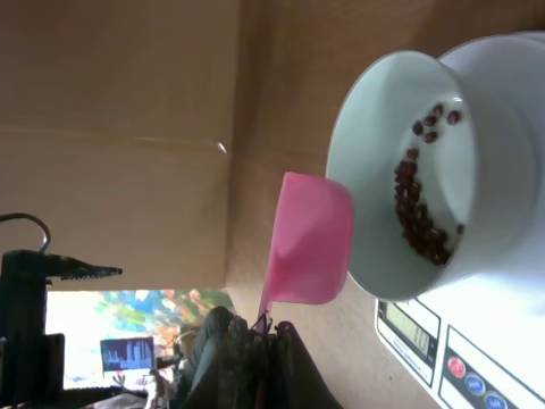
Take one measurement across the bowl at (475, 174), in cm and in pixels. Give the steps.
Actual size ≈ 10.2 cm
Edge pixels: (402, 51), (458, 278)
Apparent size = √((458 - 402)² + (278 - 51)²) = 234 px
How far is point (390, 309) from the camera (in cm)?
28.4
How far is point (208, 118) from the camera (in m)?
0.947
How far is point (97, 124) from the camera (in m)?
0.881
